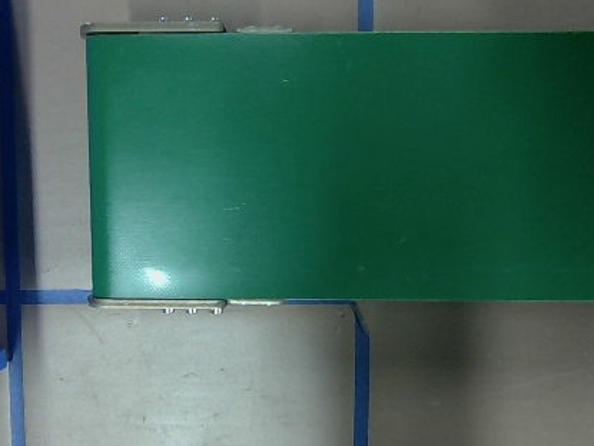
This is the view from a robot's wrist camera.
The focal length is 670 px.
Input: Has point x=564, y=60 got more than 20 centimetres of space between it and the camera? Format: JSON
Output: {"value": true}
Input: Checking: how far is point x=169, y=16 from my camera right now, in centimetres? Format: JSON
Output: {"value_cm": 45.2}
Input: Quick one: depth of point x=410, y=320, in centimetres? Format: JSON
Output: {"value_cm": 46.2}
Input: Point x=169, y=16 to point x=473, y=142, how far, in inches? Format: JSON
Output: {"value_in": 8.6}
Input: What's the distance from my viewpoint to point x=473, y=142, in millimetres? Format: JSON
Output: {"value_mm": 389}
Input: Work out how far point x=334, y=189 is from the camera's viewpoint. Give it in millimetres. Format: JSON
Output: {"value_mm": 391}
